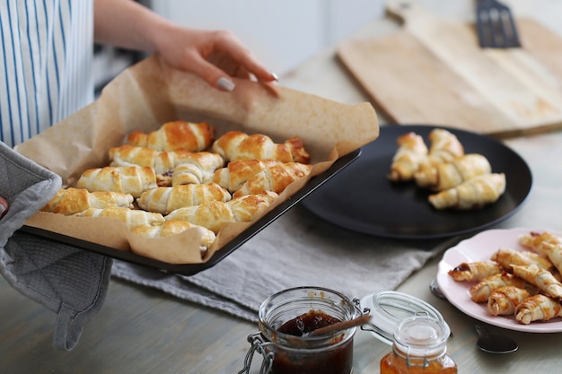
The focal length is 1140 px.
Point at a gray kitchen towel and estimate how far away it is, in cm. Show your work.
Position in the image: (293, 265)
Edges: (115, 275), (446, 246)
Size in the image = √((446 - 115)² + (275 - 246)²) = 332 px
True size ≈ 41.1 cm
Distance = focal length · true size / size in the image = 1140 · 41.1 / 332 = 141.1 cm
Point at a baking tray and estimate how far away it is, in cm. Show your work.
Position in the image: (221, 251)
Edges: (19, 230), (358, 154)
Size in the image = √((358 - 19)² + (230 - 154)²) = 347 px
True size ≈ 36.4 cm
Distance = focal length · true size / size in the image = 1140 · 36.4 / 347 = 119.6 cm
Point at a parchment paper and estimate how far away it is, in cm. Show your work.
Position in the image: (193, 104)
Edges: (21, 152), (373, 109)
Size in the image = √((373 - 21)² + (152 - 109)²) = 355 px
True size ≈ 44.9 cm
Distance = focal length · true size / size in the image = 1140 · 44.9 / 355 = 144.2 cm
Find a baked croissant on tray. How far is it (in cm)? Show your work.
Position in the image: (224, 211)
Edges: (166, 220), (277, 196)
Size in the image = √((277 - 166)² + (220 - 196)²) = 114 px
True size ≈ 12.5 cm
Distance = focal length · true size / size in the image = 1140 · 12.5 / 114 = 125.0 cm
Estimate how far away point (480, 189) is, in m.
1.506
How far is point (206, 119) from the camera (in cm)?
152.3
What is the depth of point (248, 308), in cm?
133.2
